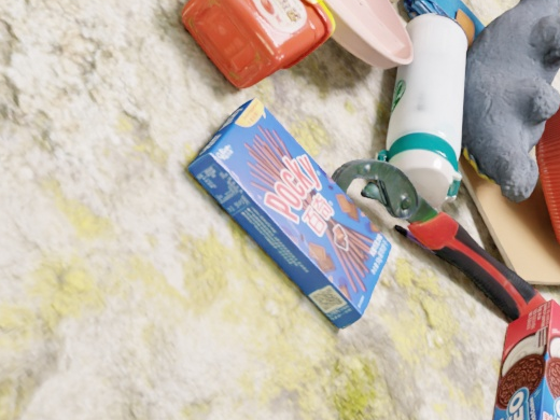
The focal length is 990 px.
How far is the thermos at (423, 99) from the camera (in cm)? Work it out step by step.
Edges: (439, 15), (431, 206)
Real size across the view ≈ 17.3 cm
Apparent size = √((439 - 431)² + (206 - 15)²) = 191 px
Depth = focal length · real size / apparent size = 990 · 17.3 / 191 = 89.7 cm
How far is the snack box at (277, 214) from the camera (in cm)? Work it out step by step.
Edges: (214, 132), (370, 297)
Real size across the view ≈ 16.1 cm
Apparent size = √((370 - 214)² + (297 - 132)²) = 227 px
Depth = focal length · real size / apparent size = 990 · 16.1 / 227 = 70.2 cm
